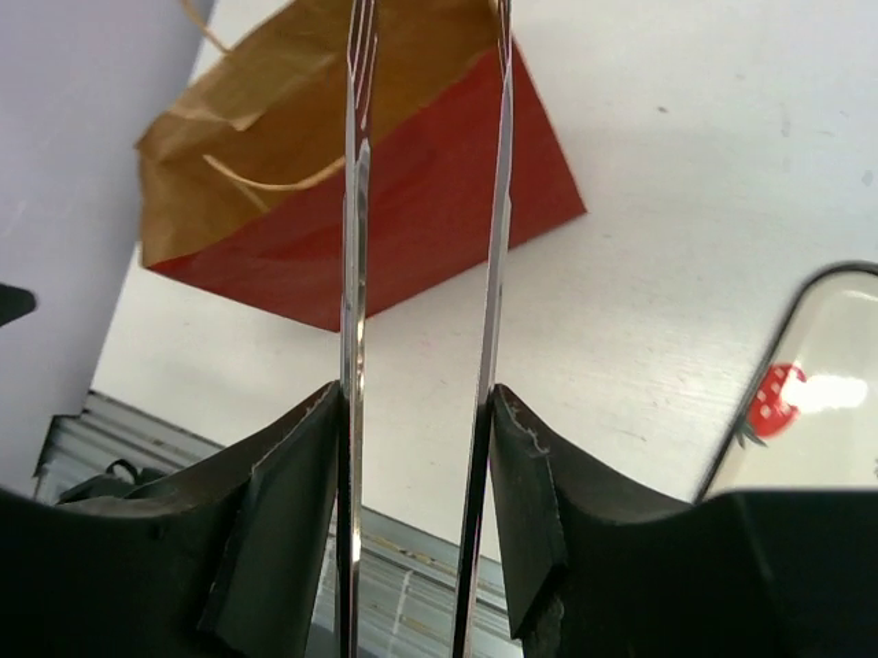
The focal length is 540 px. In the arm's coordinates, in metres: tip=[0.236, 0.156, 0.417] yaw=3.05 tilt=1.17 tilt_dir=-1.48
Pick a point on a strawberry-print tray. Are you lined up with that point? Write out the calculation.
Strawberry-print tray: at (803, 432)
Spot straight below the gripper: (604, 448)
Offset right in the picture ≈ 0.162 m
Offset up in the picture ≈ 0.010 m
Picture right, in the arm's axes = (cos(yaw), sin(yaw)) = (cos(3.05), sin(3.05)) = (-0.996, 0.091)
Picture up, in the arm's axes = (-sin(yaw), cos(yaw)) = (-0.091, -0.996)
Move = offset right * picture right + offset up * picture up = 0.162 * (-0.996, 0.091) + 0.010 * (-0.091, -0.996) = (-0.162, 0.005) m
Goal = tip + move = (0.236, 0.156) + (-0.162, 0.005) = (0.074, 0.161) m
Length of the move = sqrt((-0.162)^2 + 0.005^2) = 0.162 m
Lined up (within 0.02 m)? 0.162 >= 0.02, so no
